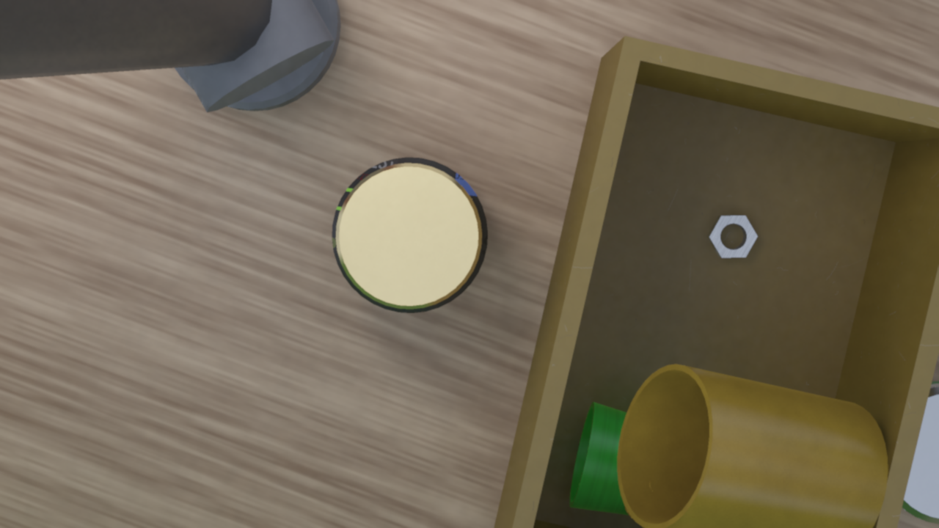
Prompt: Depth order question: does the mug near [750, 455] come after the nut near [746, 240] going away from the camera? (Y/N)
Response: N.

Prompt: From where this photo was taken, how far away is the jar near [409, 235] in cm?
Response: ~101.5 cm.

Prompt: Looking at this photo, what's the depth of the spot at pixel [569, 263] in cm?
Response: ~99.5 cm.

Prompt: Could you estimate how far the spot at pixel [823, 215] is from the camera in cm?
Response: ~113.6 cm.

